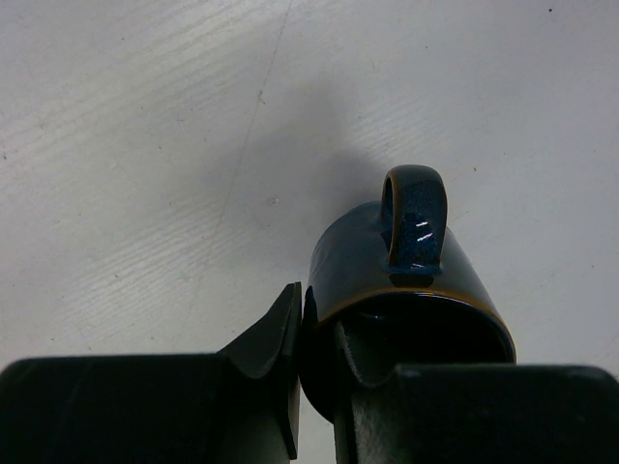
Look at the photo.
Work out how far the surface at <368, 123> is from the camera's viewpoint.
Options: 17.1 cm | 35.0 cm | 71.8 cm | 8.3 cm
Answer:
17.1 cm
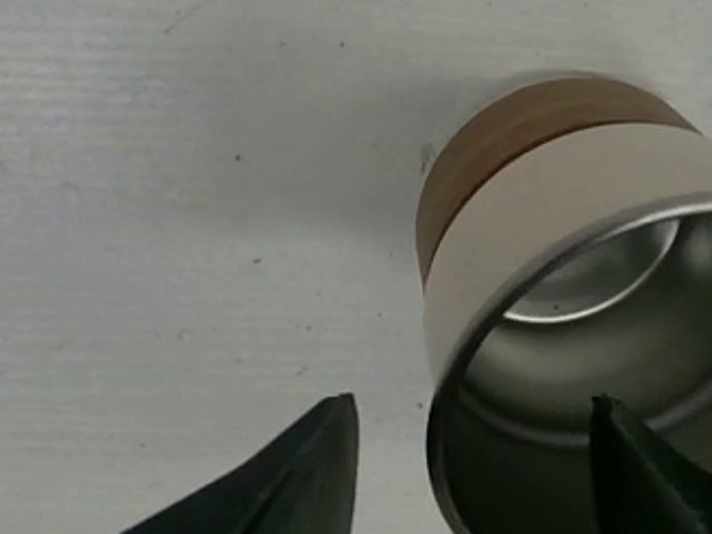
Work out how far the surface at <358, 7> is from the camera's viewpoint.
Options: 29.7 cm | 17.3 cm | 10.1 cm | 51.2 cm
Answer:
17.3 cm
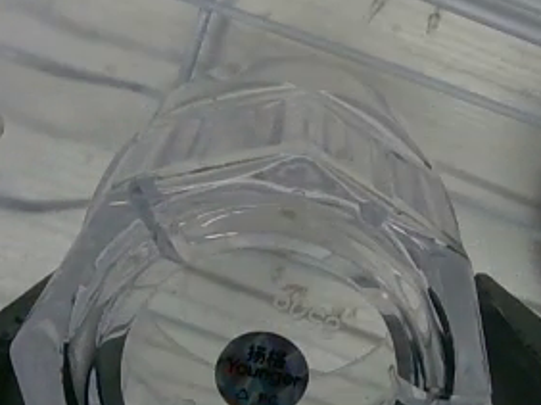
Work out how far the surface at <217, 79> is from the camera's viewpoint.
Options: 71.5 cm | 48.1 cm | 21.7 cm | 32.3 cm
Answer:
21.7 cm
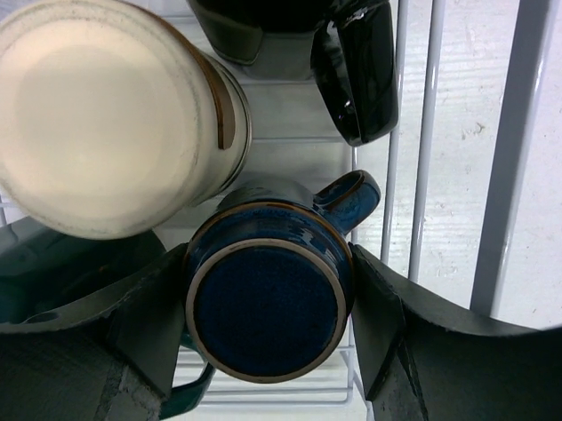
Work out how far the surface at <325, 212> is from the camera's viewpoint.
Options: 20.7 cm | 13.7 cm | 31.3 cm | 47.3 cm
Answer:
13.7 cm
